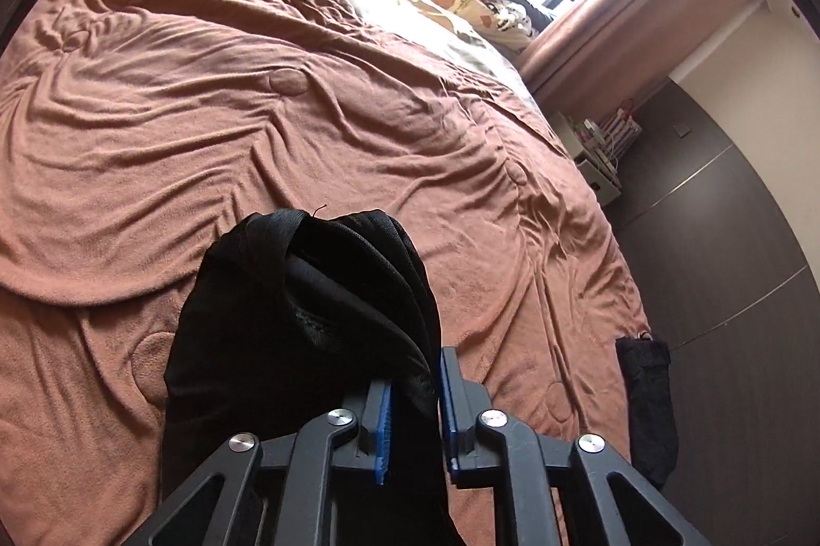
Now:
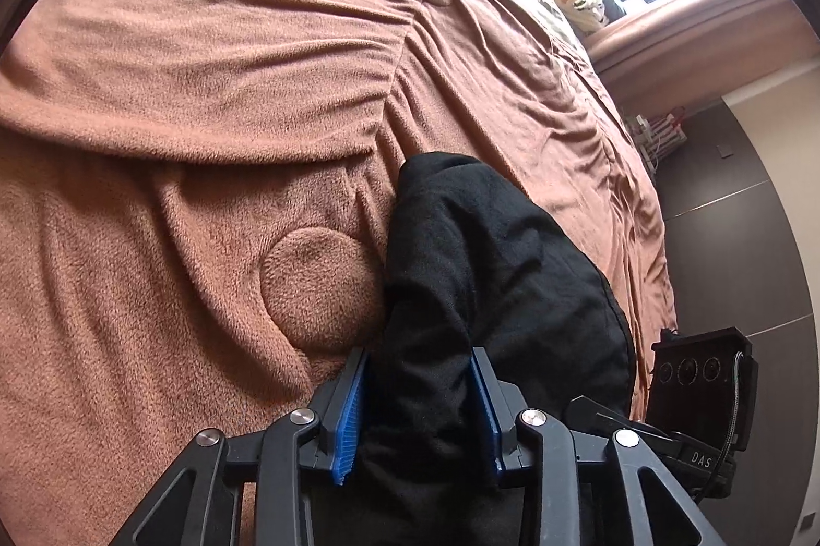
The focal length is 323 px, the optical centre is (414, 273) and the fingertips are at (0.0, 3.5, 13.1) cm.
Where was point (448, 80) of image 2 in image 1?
[279, 179]
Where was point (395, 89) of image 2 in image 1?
[225, 208]
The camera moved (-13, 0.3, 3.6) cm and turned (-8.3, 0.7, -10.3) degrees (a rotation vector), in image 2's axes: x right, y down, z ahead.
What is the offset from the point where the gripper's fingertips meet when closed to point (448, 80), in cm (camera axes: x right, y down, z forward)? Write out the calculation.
Same point in image 1: (279, 179)
Lens distortion: too large to triangulate
Depth by eye ≈ 20.7 cm
Right of the camera ≈ 2.5 cm
Down from the camera ≈ -14.3 cm
Offset = (right, down, depth) - fingertips = (2.5, -14.3, 20.7) - (0.0, 3.5, 13.1) = (2.5, -17.8, 7.6) cm
Between the fingers? no
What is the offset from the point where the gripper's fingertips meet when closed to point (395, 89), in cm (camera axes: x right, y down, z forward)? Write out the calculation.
Same point in image 1: (225, 208)
Lens distortion: too large to triangulate
Depth by eye ≈ 17.6 cm
Right of the camera ≈ -1.2 cm
Down from the camera ≈ -11.4 cm
Offset = (right, down, depth) - fingertips = (-1.2, -11.4, 17.6) - (0.0, 3.5, 13.1) = (-1.2, -14.9, 4.5) cm
Between the fingers? no
